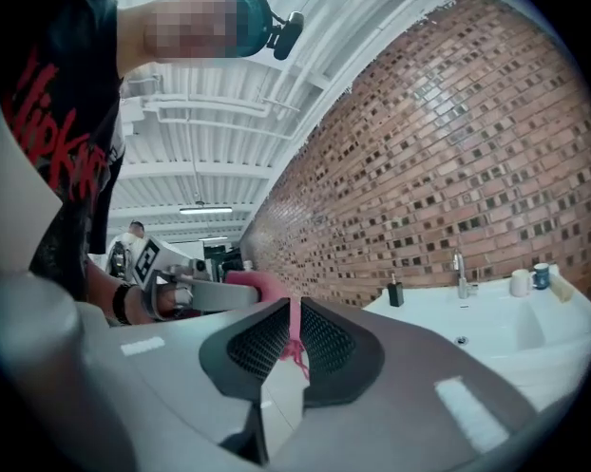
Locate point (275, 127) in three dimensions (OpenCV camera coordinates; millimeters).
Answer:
(-296, -1549, 1729)

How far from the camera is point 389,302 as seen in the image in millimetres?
723

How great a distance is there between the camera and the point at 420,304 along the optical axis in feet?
1.852

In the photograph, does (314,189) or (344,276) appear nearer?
(344,276)

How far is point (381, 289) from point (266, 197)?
2.637 metres

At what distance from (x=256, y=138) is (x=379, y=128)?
5.921 feet

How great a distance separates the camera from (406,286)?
2.491 feet

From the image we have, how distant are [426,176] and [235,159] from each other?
2.642 meters

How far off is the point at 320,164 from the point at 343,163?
31.5cm

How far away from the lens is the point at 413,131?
578 mm

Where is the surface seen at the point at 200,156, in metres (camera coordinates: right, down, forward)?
(-1.576, -1.310, 1.922)

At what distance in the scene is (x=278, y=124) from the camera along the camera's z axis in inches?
66.64

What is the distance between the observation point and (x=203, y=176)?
8.028ft

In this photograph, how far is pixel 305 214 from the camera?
1.708 meters

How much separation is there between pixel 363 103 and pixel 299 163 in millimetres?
1026

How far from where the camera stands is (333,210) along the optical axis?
4.200ft

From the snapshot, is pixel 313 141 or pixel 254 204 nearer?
pixel 313 141

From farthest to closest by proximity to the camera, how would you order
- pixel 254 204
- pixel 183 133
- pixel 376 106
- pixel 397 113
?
pixel 254 204, pixel 183 133, pixel 376 106, pixel 397 113

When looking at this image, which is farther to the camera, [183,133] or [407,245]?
[183,133]

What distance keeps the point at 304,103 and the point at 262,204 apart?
7.298ft

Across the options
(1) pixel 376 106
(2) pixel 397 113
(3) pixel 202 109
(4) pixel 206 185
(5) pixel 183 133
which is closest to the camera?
(2) pixel 397 113

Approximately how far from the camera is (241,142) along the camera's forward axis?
6.267 feet

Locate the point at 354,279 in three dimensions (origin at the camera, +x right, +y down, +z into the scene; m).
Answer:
(0.501, 0.374, 1.137)
